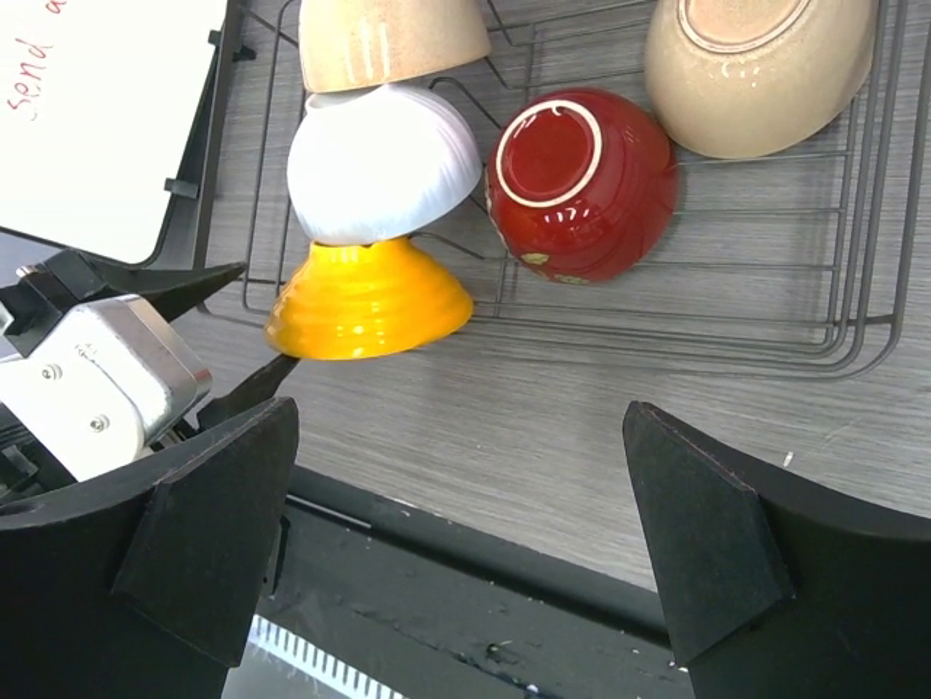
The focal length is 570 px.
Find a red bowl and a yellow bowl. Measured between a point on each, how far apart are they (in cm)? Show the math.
Red bowl: at (584, 175), depth ~ 29.0 cm
Yellow bowl: at (380, 299), depth ~ 30.6 cm
Gap in the image plane ~ 12.3 cm
Depth gap = 30.6 - 29.0 = 1.6 cm
Distance = sqrt(gap in the image plane**2 + depth gap**2) = sqrt(12.3**2 + 1.6**2) = 12.4 cm
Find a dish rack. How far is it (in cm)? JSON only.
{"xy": [774, 277], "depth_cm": 32.0}
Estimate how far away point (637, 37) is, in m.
0.367
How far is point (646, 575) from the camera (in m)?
0.342
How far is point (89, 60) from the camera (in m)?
0.520
